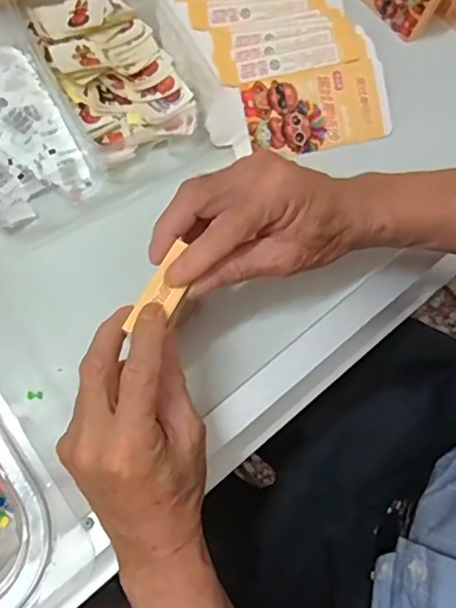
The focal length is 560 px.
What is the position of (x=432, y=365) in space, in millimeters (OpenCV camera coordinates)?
(168, 50, 492)

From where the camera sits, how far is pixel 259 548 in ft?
1.535

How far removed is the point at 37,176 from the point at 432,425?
38.3cm

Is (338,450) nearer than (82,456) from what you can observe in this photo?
No

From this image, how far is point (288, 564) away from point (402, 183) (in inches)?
12.07

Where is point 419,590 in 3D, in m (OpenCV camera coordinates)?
(0.102, 0.154, 0.323)

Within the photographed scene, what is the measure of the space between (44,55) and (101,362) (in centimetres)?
28.1

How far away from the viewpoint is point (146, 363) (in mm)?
305

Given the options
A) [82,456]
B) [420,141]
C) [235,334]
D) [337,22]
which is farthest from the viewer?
[420,141]

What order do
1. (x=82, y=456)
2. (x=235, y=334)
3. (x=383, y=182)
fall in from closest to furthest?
(x=82, y=456) < (x=383, y=182) < (x=235, y=334)

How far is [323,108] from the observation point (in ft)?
1.540

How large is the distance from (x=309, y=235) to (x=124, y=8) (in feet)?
0.958

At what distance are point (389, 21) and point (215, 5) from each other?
16.0 cm

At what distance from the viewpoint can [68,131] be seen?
447 millimetres

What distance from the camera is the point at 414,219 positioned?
368 millimetres

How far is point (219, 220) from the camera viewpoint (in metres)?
0.321

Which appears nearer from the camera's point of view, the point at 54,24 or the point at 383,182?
the point at 383,182

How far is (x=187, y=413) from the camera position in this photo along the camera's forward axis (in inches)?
12.93

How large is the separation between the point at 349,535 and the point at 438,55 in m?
0.446

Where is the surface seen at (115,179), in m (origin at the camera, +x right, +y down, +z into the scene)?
(-0.092, -0.101, 0.443)

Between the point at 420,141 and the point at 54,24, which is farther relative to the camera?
the point at 420,141

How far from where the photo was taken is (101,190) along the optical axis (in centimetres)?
44.1

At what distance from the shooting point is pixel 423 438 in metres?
0.492
